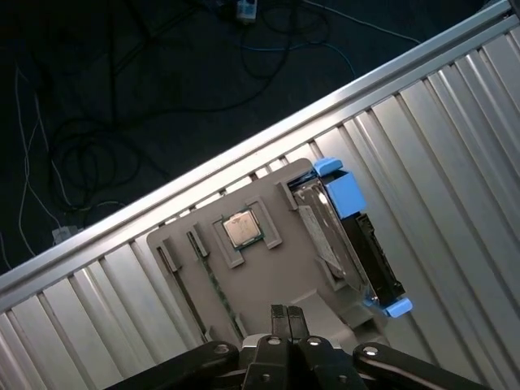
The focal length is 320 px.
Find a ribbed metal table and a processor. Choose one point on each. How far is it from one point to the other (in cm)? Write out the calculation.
Ribbed metal table: pixel (455, 162), depth: about 38.1 cm
Processor: pixel (237, 230), depth: about 35.2 cm
Difference in the image plane: about 26.9 cm
Depth difference = 38.1 - 35.2 = 2.9 cm
Total distance = sqrt(difference in the image plane^2 + depth difference^2) = sqrt(26.9^2 + 2.9^2) = 27.1 cm
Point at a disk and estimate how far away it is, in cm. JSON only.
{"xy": [351, 244], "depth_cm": 22.1}
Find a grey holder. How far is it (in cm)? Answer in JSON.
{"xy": [268, 280], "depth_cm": 36.2}
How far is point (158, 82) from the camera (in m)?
1.178
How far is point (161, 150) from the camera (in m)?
1.172
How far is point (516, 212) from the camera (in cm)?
38.1
